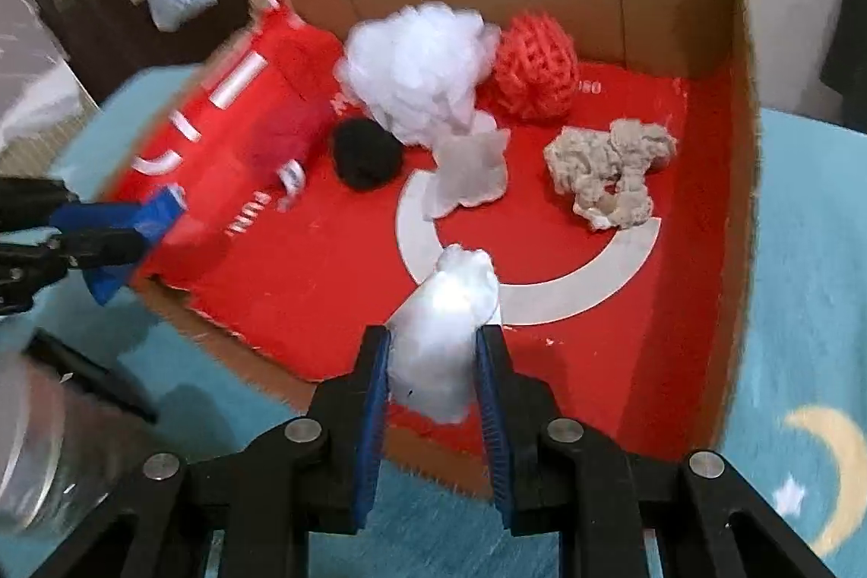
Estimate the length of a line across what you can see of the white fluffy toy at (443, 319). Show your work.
True size ≈ 4.6 cm
Endpoints: (414, 411), (467, 250)
Apparent size = √((467 − 414)² + (411 − 250)²) = 169 px
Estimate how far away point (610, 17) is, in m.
0.259
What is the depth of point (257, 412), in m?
0.206
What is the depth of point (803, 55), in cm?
87.1
